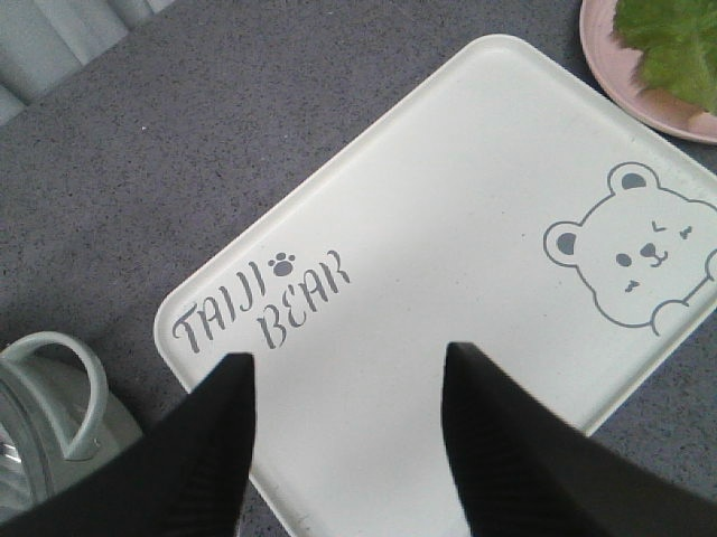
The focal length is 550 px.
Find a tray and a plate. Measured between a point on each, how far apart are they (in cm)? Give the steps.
Tray: pixel (506, 215), depth ≈ 41.2 cm
Plate: pixel (613, 62), depth ≈ 43.8 cm
Difference in the image plane ≈ 15.2 cm
Depth difference = 43.8 − 41.2 = 2.6 cm
Straight-line distance = √(difference in the image plane² + depth difference²) = √(15.2² + 2.6²) = 15.4 cm
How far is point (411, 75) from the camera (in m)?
0.473
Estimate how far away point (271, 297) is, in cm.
41.5
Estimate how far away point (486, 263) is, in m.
0.401
